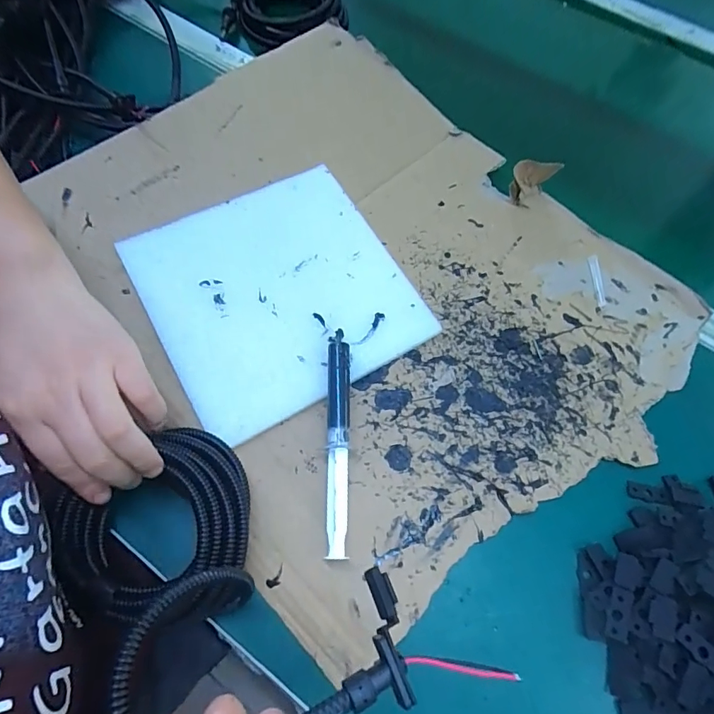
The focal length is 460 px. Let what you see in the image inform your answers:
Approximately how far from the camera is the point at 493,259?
419mm

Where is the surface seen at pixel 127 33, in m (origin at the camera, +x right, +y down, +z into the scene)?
(-0.311, -0.438, 0.619)

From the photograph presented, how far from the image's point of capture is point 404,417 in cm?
35.3

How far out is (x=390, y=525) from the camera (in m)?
0.32

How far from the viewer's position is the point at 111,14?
62.4 centimetres

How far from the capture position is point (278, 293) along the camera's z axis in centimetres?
38.1

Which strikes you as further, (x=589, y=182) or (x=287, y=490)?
(x=589, y=182)

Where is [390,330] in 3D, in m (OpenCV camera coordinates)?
(0.027, -0.022, 0.374)

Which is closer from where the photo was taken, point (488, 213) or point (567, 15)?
point (488, 213)

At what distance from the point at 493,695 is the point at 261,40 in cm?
79.7

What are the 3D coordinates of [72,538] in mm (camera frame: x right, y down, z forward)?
(-176, 112, 283)

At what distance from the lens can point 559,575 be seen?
314mm

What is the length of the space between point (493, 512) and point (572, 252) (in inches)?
9.91

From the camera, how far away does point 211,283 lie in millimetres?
375

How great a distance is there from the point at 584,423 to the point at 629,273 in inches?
6.35

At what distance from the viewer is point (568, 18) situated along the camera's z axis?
0.93 m

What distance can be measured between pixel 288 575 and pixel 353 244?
268mm

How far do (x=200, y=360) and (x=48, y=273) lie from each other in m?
0.12

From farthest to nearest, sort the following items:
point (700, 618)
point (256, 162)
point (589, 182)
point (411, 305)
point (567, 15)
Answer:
point (589, 182)
point (567, 15)
point (256, 162)
point (411, 305)
point (700, 618)

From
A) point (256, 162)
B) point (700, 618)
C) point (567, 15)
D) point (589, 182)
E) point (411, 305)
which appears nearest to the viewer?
point (700, 618)

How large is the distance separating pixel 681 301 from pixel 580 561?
0.830 feet

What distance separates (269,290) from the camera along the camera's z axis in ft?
1.24

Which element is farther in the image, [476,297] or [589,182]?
[589,182]
